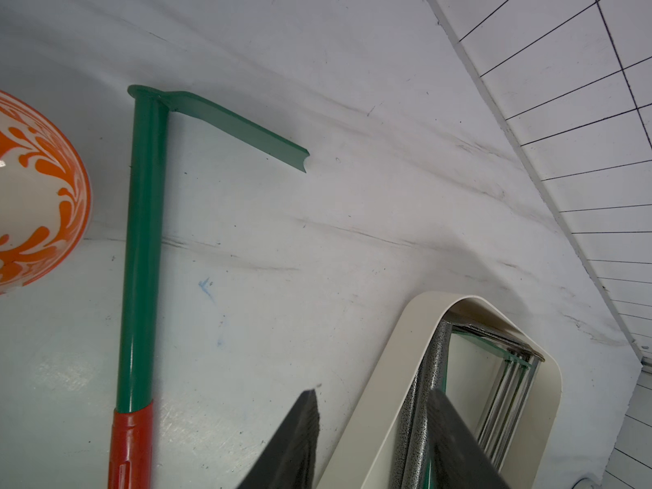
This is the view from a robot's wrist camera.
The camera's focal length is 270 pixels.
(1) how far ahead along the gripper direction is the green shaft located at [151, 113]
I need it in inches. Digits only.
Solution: 6.5
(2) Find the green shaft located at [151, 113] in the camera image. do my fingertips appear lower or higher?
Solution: lower
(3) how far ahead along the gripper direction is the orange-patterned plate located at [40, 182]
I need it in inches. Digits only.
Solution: 4.9
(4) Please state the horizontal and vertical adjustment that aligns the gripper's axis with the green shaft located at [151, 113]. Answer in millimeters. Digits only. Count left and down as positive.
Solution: (158, -78)
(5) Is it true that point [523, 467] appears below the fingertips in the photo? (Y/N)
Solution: Y
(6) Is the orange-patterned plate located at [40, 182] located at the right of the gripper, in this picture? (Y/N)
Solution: N
